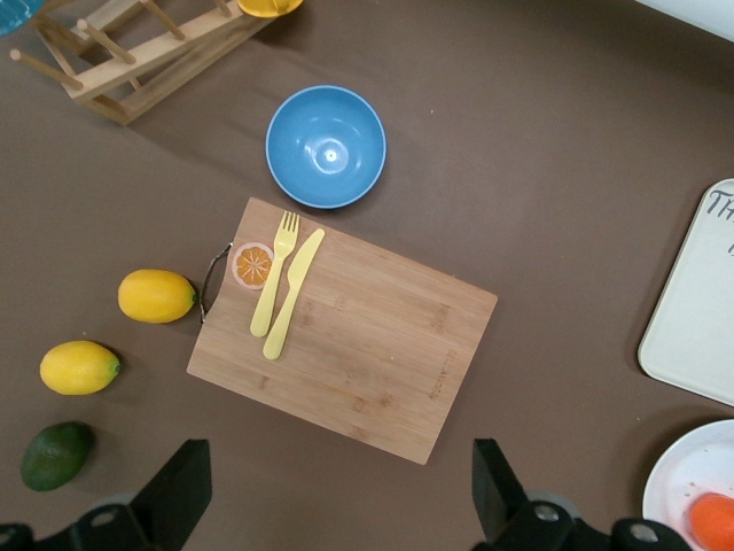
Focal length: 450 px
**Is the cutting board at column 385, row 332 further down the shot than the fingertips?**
No.

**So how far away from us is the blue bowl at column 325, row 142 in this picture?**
I'd estimate 531 millimetres.

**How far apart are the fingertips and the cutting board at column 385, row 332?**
389 millimetres.

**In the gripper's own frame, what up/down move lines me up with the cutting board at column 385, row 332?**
You'd move 36 millimetres down.

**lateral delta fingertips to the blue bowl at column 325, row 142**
For the blue bowl at column 325, row 142: 45 millimetres left.

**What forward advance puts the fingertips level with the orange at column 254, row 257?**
Approx. 385 millimetres.

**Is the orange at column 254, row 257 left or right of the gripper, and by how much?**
Roughly 133 millimetres left.

